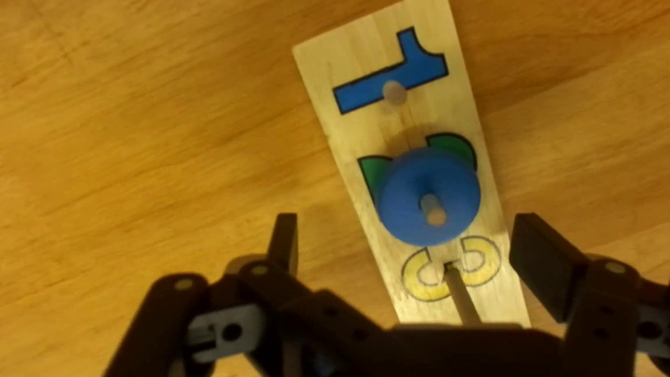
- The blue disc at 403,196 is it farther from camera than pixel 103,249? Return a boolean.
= false
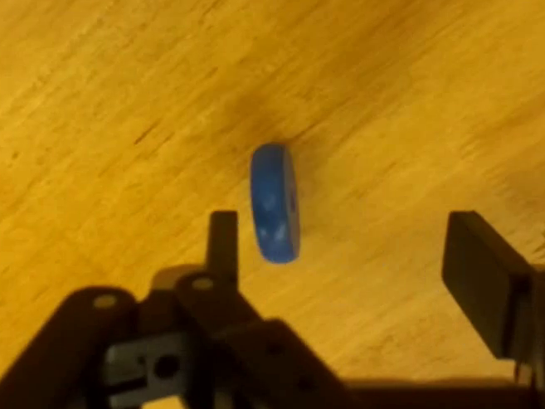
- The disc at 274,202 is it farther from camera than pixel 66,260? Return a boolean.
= false
